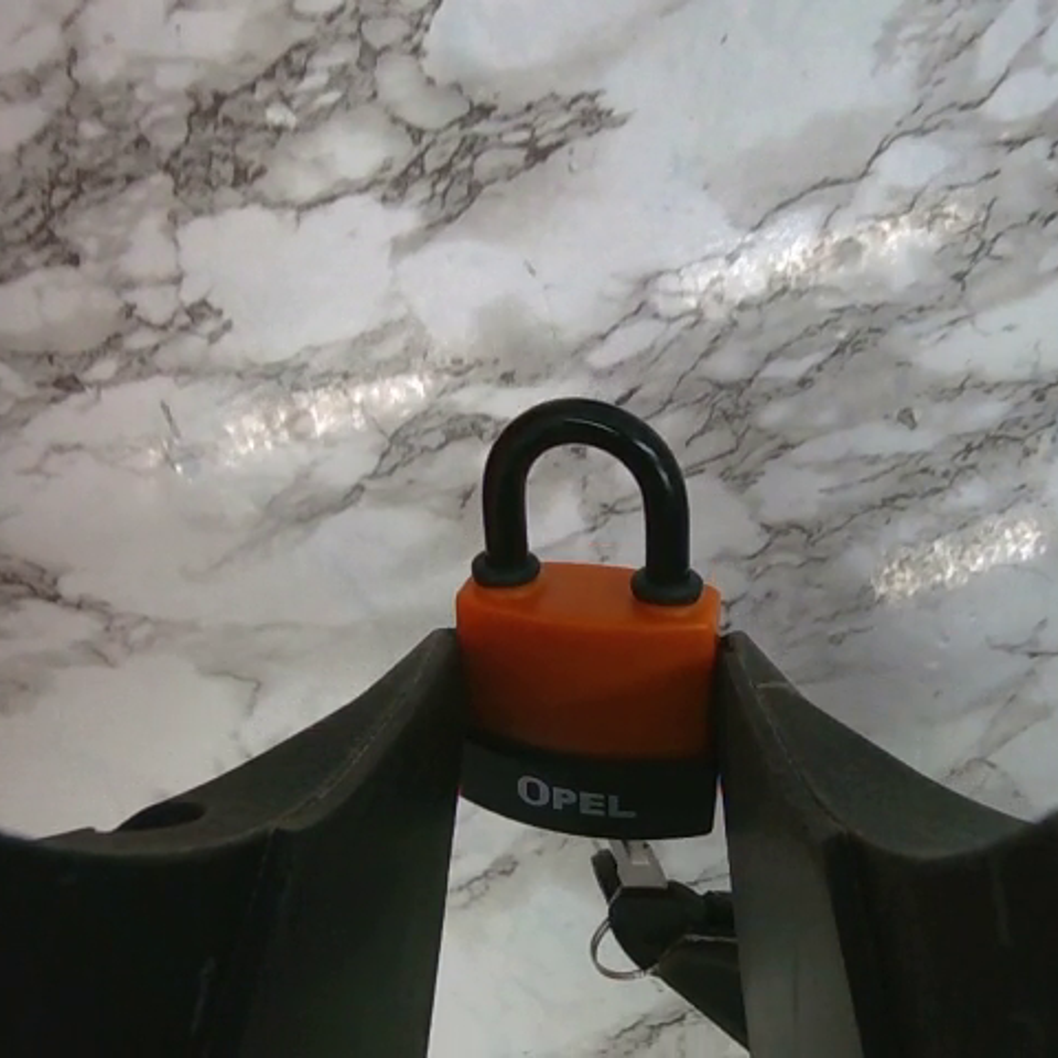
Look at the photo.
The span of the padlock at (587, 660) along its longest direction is seventy-two millimetres.
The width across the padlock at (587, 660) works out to forty millimetres.
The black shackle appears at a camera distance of one hundred twenty-six millimetres.
